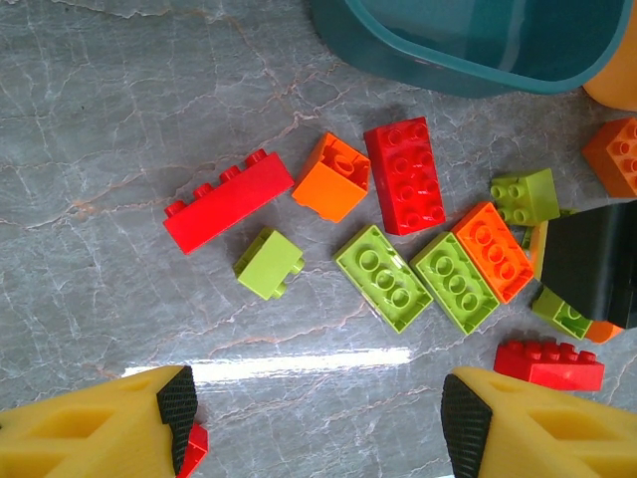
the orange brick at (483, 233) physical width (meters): 0.031
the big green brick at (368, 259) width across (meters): 0.032
